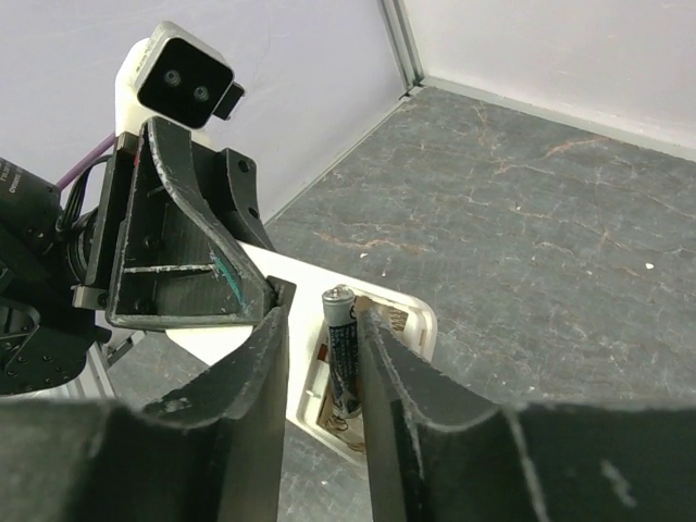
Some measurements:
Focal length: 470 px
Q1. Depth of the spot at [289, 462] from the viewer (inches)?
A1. 19.7

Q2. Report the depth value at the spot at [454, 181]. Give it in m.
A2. 0.661

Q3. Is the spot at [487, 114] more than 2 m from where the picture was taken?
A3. no

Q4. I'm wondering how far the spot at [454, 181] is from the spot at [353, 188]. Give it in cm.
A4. 15.3

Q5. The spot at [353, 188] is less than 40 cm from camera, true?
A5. no

